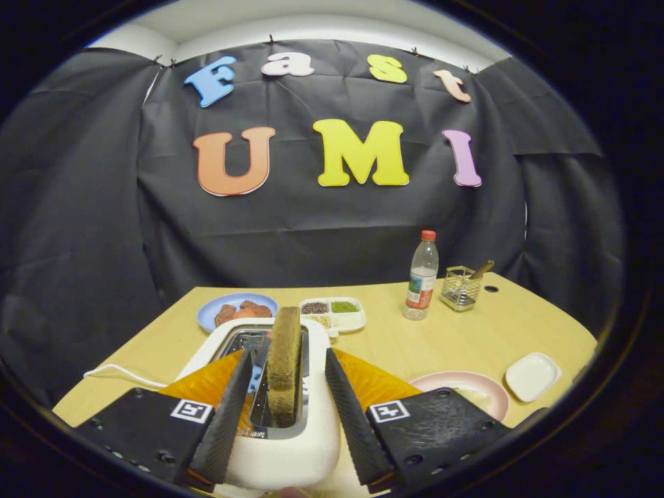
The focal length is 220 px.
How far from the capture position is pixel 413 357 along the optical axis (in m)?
0.354

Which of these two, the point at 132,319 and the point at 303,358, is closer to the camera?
the point at 303,358

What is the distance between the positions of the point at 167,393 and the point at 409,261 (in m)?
0.926

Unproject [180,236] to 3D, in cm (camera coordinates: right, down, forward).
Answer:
(-57.4, -6.0, 70.8)

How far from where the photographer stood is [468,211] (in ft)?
2.892

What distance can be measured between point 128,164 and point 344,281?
1.032 metres

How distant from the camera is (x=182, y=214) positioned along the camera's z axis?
69.2 cm

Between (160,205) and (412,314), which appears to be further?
(160,205)

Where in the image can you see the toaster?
(290,443)

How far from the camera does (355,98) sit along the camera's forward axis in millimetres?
735

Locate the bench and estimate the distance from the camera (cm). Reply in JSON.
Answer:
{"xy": [415, 339], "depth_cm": 42.3}

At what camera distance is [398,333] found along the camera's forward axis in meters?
0.458

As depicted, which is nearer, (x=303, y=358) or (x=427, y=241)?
(x=303, y=358)

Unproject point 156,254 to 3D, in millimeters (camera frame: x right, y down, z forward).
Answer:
(-682, 21, 677)

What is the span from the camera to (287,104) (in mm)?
708

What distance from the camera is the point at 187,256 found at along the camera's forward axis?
2.425 ft

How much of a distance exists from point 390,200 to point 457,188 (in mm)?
353

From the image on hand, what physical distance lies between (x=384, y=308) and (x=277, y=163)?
26.36 inches

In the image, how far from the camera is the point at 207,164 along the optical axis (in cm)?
70.0
